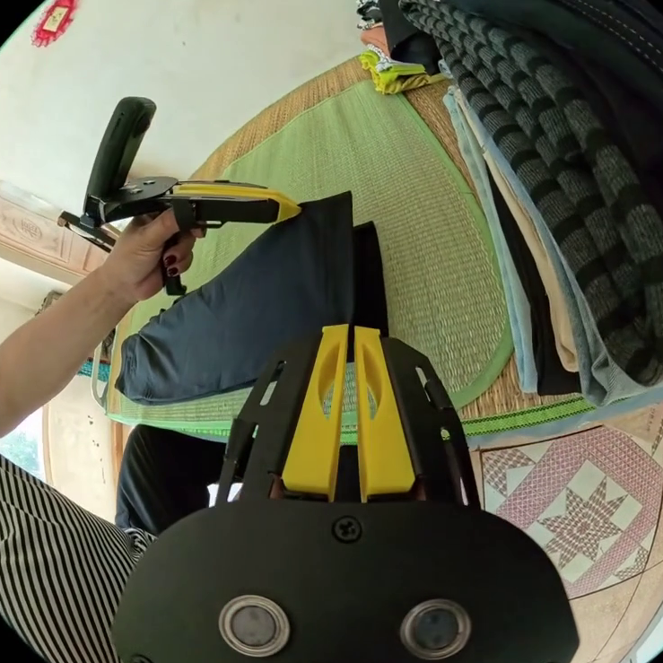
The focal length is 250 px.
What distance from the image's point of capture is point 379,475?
0.060 meters

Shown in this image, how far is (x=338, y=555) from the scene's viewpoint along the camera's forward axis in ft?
0.126

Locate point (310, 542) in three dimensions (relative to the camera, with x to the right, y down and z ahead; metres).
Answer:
(-0.005, 0.043, 0.041)

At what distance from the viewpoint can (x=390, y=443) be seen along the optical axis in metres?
0.068

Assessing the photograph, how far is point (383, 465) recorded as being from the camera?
0.063 meters

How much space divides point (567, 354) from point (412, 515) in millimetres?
165

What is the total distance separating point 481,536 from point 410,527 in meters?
0.017

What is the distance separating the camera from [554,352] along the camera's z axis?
136mm

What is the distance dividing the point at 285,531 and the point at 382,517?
0.069 feet

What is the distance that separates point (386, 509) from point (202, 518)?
0.043 m

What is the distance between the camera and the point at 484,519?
41 millimetres

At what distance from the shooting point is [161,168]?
2.675 feet

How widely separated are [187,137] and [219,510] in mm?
1174

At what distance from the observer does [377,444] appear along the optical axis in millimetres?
68

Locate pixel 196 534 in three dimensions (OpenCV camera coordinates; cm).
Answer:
(-3.1, 4.5, 4.1)

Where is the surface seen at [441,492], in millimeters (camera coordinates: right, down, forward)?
(28, 42, 53)

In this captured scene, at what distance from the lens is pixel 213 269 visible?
1.457 ft
